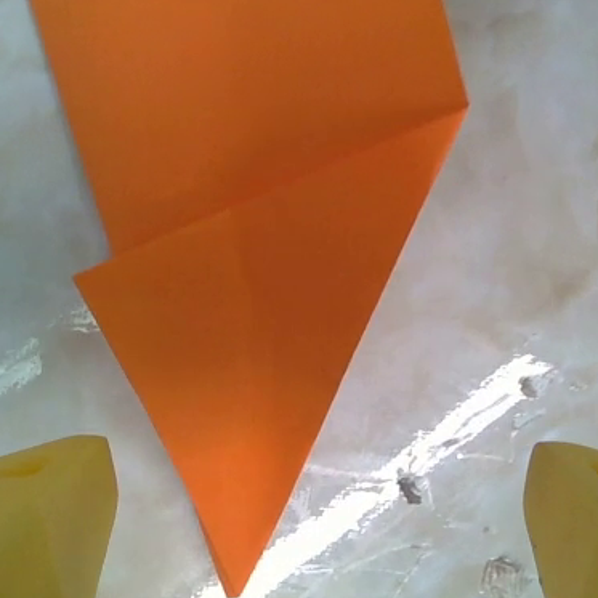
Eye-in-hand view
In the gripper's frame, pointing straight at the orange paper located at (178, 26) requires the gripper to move up.
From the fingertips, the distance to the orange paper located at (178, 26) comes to 4 inches.
